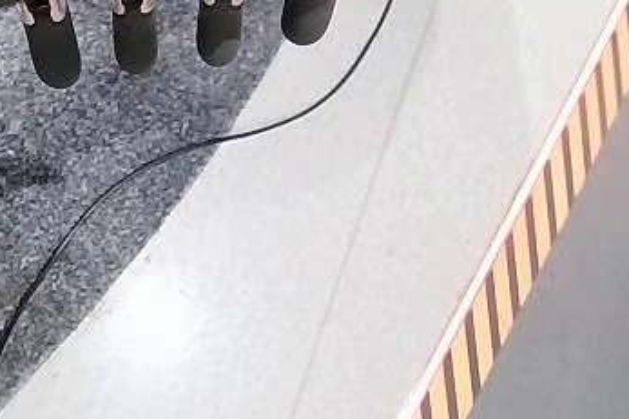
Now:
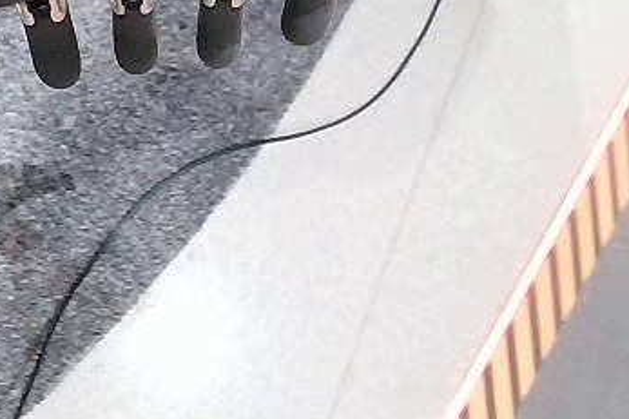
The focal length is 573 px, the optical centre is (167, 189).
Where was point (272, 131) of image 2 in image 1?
[229, 129]
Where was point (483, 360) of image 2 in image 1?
[443, 348]
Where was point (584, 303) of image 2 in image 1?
[541, 289]
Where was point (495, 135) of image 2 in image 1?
[452, 124]
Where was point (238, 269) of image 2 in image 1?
[197, 269]
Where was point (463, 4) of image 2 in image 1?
out of view
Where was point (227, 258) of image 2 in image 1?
[185, 259]
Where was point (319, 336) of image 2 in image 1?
[281, 333]
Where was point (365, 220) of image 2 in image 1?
[324, 215]
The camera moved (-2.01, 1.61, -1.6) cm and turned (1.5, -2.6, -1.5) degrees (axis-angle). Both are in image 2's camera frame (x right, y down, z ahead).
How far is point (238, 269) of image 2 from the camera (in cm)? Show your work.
Match in image 1: (197, 269)
Lens distortion: small
With the camera's turn undone = (197, 269) rotated by (-1.5, 2.6, 1.5) degrees = (221, 286)
Parallax in x = 221 - 238 = -17 px
Pixels from centre = 221 - 167 = 54 px
Depth = (focal length * move right - pixels from centre * move ahead) / parallax = (573 * (-2.01) - 54 * (-1.6)) / (-17) = (-1151.73 - (-86.4)) / (-17) = -1065.33 / (-17) = 62.7 cm
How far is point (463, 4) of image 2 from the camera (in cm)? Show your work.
Match in image 1: out of view, so can't triangulate
Depth by eye: about 74.0 cm
